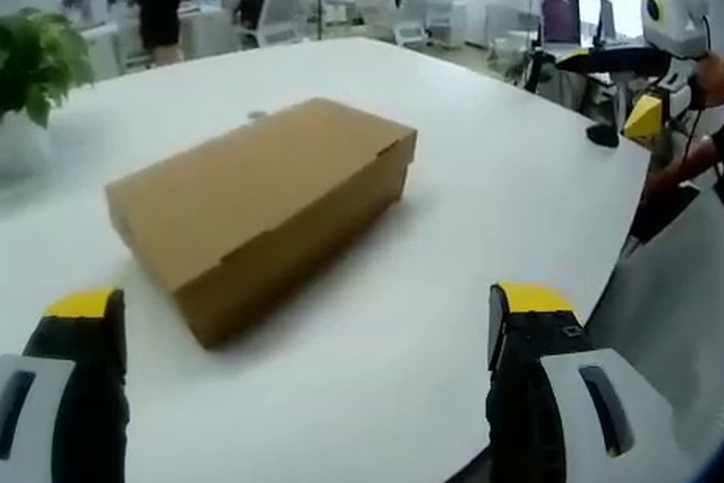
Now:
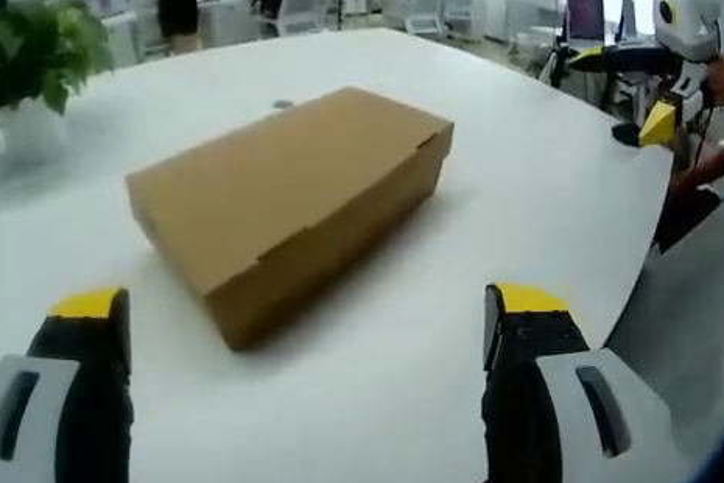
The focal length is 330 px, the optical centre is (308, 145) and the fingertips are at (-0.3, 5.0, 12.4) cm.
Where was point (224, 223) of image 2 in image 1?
[192, 229]
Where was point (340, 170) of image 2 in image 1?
[302, 177]
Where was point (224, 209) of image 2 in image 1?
[193, 216]
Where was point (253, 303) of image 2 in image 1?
[218, 303]
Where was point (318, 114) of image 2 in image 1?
[289, 124]
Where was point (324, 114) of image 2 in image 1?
[294, 124]
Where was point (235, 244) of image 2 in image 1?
[202, 247]
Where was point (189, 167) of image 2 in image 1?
[163, 177]
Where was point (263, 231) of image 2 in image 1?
[228, 234]
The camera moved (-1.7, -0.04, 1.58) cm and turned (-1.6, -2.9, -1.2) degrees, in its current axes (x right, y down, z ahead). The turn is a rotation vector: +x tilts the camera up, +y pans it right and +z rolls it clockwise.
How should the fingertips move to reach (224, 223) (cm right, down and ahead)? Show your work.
Same point in image 1: (192, 229)
Lens distortion: too large to triangulate
Depth ≈ 21.3 cm
Right of the camera ≈ -5.6 cm
Down from the camera ≈ 5.3 cm
Offset = (right, down, depth) − fingertips = (-5.6, 5.3, 21.3) − (-0.3, 5.0, 12.4) = (-5.3, 0.3, 8.9) cm
Between the fingers? no
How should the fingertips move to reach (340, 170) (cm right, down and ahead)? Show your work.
Same point in image 1: (302, 177)
Lens distortion: small
Without the rotation = (302, 177) rotated by (1.6, 2.9, 1.2) degrees = (318, 168)
Parallax in x = 318 − 340 = -22 px
Pixels from centre = 318 − 308 = 10 px
Depth = (focal length × move right − pixels from centre × move ahead) ÷ parallax = (330 × (-1.7) − 10 × 1.58) ÷ (-22) = (-561 − 15.8) ÷ (-22) = -576.8 ÷ (-22) = 26.2 cm
Right of the camera = (x − centre x) × depth ÷ focal length = (340 − 308) × 26.2 ÷ 330 = 2.5 cm
Down from the camera = (y − centre y) × depth ÷ focal length = (170 − 145) × 26.2 ÷ 330 = 2.0 cm
Offset = (right, down, depth) − fingertips = (2.5, 2.0, 26.2) − (-0.3, 5.0, 12.4) = (2.8, -3.0, 13.8) cm
Between the fingers? no
